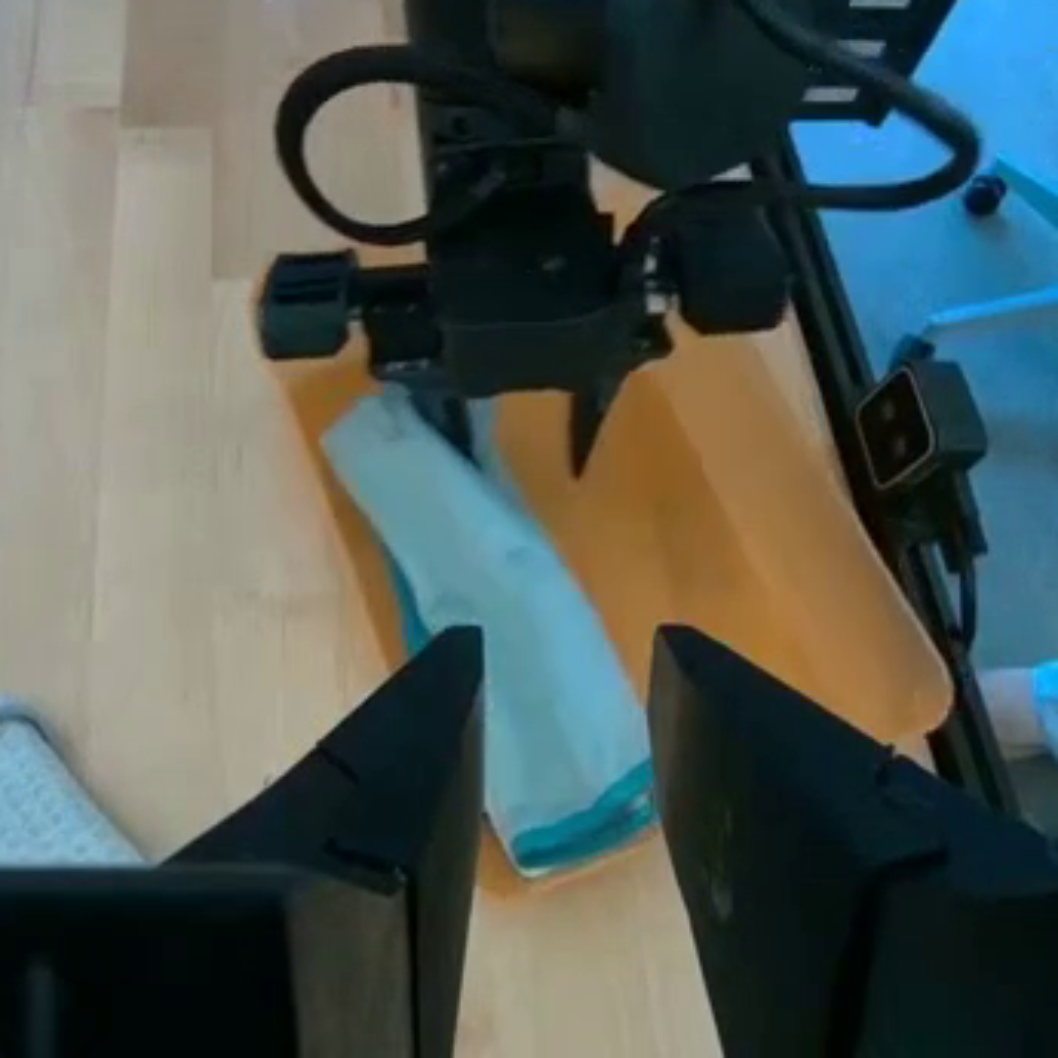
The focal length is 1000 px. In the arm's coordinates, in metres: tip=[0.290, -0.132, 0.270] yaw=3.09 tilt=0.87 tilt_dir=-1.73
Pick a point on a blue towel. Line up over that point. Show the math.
Blue towel: at (479, 571)
Spot straight below the gripper: (397, 959)
Offset right in the image ≈ 0.022 m
Offset up in the image ≈ 0.125 m
Image right, in the arm's axes = (cos(yaw), sin(yaw)) = (cos(3.09), sin(3.09)) = (-0.999, 0.052)
Image up, in the arm's axes = (-sin(yaw), cos(yaw)) = (-0.052, -0.999)
Move = offset right × image right + offset up × image up = 0.022 × (-0.999, 0.052) + 0.125 × (-0.052, -0.999) = (-0.028, -0.124) m
Target = tip + move = (0.290, -0.132) + (-0.028, -0.124) = (0.262, -0.256) m
Distance to move = √((-0.028)² + (-0.124)²) = 0.127 m
Lined up before the move (within 0.02 m)? 0.127 ≥ 0.02, so no
